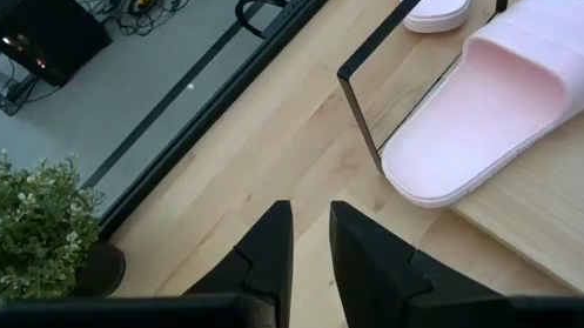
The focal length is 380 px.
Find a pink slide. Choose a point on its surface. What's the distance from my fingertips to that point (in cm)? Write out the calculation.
Where the fingertips would meet: pixel (309, 214), depth ~ 11.0 cm
Pink slide: pixel (531, 72), depth ~ 29.8 cm
Forward = object depth - fingertip depth = 29.8 - 11.0 = 18.8 cm
Right of the fingertips ~ 19.4 cm
Down from the fingertips ~ -7.9 cm
Total distance = sqrt(forward**2 + right**2 + down**2) = sqrt(18.8**2 + 19.4**2 + (-7.9)**2) = 28.1 cm
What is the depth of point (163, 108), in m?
1.868
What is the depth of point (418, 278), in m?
0.063
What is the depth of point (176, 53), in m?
2.027
